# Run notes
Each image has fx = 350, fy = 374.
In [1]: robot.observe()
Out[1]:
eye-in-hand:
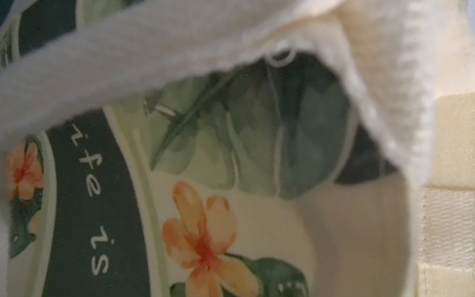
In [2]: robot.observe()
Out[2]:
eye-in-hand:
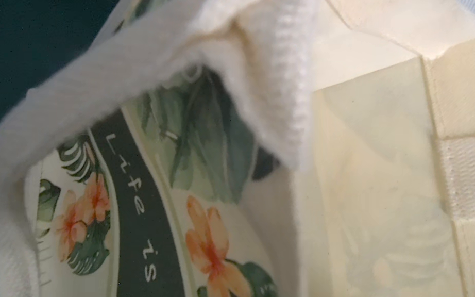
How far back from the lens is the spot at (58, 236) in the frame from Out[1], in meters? 0.126
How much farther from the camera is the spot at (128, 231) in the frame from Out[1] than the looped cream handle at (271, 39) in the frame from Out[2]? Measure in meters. 0.054
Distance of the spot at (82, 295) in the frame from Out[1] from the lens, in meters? 0.115
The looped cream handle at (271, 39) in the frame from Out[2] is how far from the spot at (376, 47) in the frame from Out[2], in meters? 0.114
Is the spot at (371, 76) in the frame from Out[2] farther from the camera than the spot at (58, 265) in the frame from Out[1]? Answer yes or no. yes
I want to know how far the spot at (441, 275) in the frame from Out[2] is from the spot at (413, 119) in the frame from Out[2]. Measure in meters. 0.073
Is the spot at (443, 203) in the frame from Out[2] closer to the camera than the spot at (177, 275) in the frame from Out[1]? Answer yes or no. no
